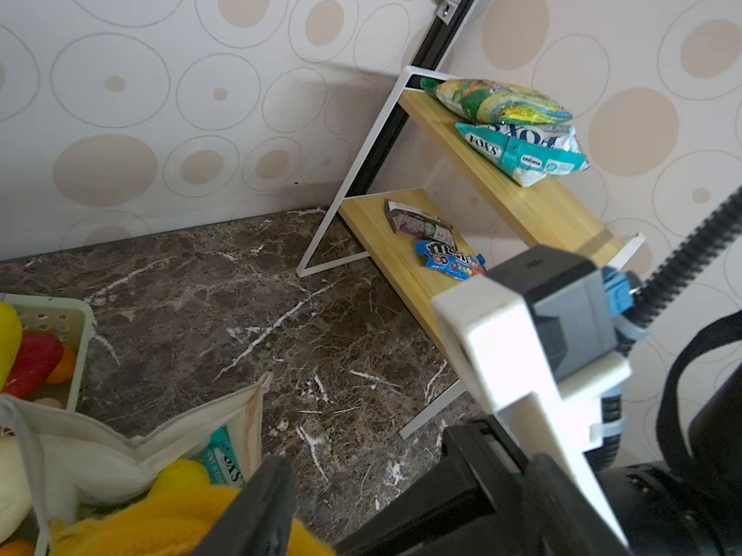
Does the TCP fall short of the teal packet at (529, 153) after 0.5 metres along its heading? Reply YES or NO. NO
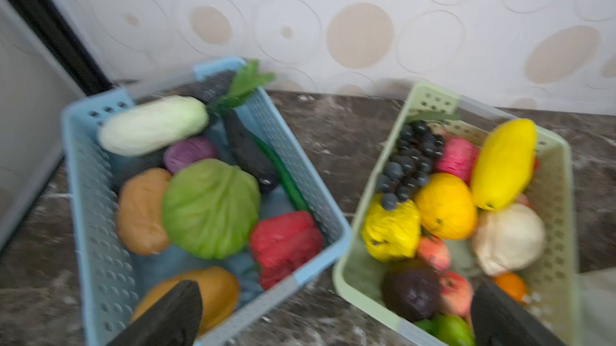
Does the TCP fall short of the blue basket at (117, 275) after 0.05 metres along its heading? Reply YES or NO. YES
